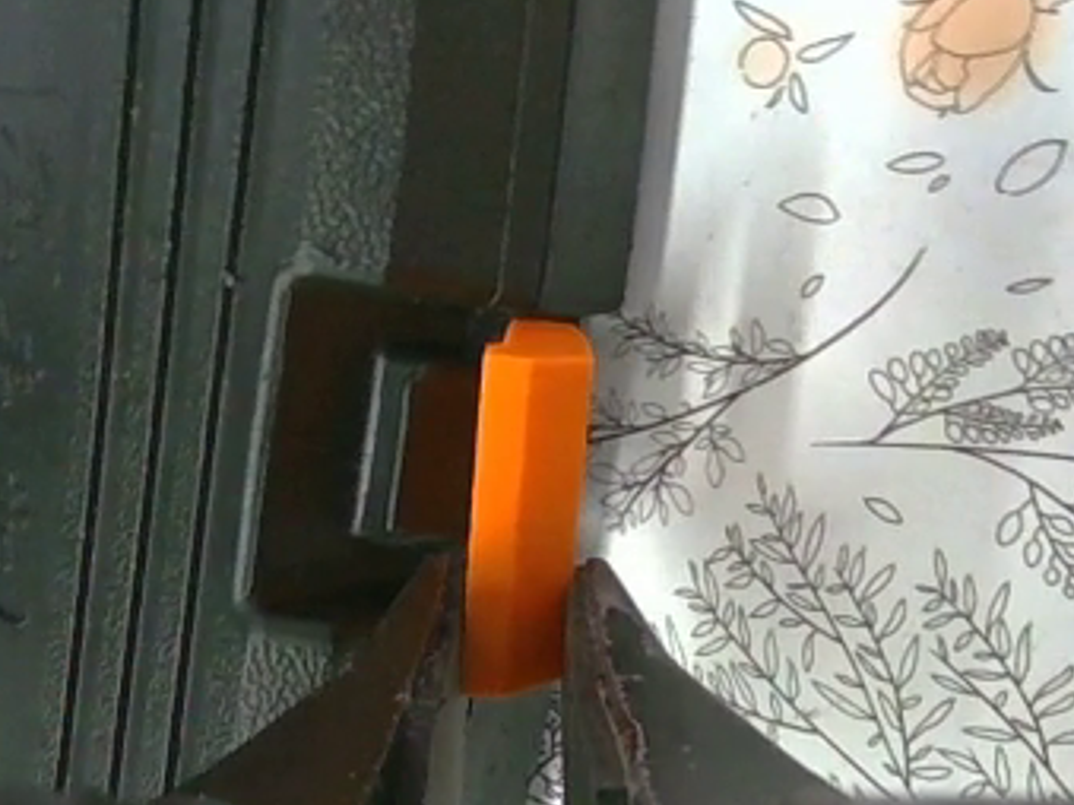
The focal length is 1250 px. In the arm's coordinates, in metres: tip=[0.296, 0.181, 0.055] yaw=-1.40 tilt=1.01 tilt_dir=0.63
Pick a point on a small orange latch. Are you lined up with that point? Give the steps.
Small orange latch: pixel (521, 499)
Going straight down, the gripper lands at: (712, 550)
Error right in the picture ≈ 0.008 m (measured parallel to the ground, though from here the point appears left of the landing spot)
Error up in the picture ≈ 0.012 m
Picture right, in the arm's axes = (cos(yaw), sin(yaw)) = (cos(-1.40), sin(-1.40)) = (0.170, -0.985)
Picture up, in the arm's axes = (-sin(yaw), cos(yaw)) = (0.985, 0.170)
Move = error right * picture right + error up * picture up = 0.008 * (0.170, -0.985) + 0.012 * (0.985, 0.170) = (0.013, -0.006) m
Goal = tip + move = (0.296, 0.181) + (0.013, -0.006) = (0.309, 0.175) m
Distance to move = sqrt(0.013^2 + (-0.006)^2) = 0.014 m
Lined up (within 0.02 m)? 0.014 < 0.02, so yes
